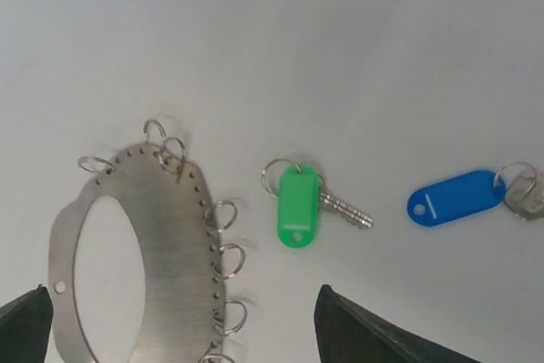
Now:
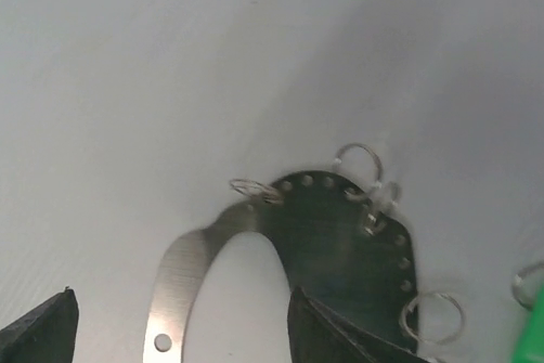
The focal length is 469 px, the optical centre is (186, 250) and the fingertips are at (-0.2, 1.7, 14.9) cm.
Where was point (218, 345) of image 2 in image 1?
[96, 277]
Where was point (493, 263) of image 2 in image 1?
[251, 172]
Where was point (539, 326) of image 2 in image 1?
[285, 205]
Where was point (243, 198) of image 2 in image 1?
[93, 175]
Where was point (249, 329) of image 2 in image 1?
[113, 262]
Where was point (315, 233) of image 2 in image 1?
[142, 185]
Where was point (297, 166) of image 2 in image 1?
[123, 145]
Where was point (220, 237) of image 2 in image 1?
[85, 205]
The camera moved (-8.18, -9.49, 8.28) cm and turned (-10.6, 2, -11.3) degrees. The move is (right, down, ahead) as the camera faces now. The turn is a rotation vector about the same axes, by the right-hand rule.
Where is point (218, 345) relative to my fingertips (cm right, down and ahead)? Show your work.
Match in image 1: (96, 277)
Lens distortion: small
Without the rotation = (96, 277) rotated by (10.6, -2, 11.3) degrees = (83, 170)
Disparity in y = 170 - 345 = -175 px
Pixels from centre = 170 - 250 = -80 px
Depth = (focal length * move down - pixels from centre * move ahead) / disparity = (469 * (-9.49) - (-80) * 8.28) / (-175) = (-4450.81 - (-662.4)) / (-175) = -3788.41 / (-175) = 21.6 cm
Right of the camera = (x - centre x) * depth / focal length = (218 - 186) * 21.6 / 469 = 1.5 cm
Down from the camera = (y - centre y) * depth / focal length = (345 - 250) * 21.6 / 469 = 4.4 cm
From the fingertips = (right, down, depth) - fingertips = (1.5, 4.4, 21.6) - (-0.2, 1.7, 14.9) = (1.7, 2.7, 6.7) cm
Would the fingertips close on that exact spot? no
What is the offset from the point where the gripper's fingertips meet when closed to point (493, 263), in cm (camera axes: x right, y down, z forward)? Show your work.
Match in image 1: (251, 172)
Lens distortion: small
Without the rotation = (251, 172) rotated by (10.6, -2, 11.3) degrees = (260, 94)
Disparity in x = 260 - 493 = -233 px
Pixels from centre = 260 - 186 = 74 px
Depth = (focal length * move right - pixels from centre * move ahead) / disparity = (469 * (-8.18) - 74 * 8.28) / (-233) = (-3836.42 - 612.72) / (-233) = -4449.14 / (-233) = 19.1 cm
Right of the camera ≈ 12.7 cm
Down from the camera ≈ 0.5 cm
From the fingertips = (right, down, depth) - fingertips = (12.7, 0.5, 19.1) - (-0.2, 1.7, 14.9) = (12.9, -1.2, 4.2) cm
Would the fingertips close on that exact spot? no
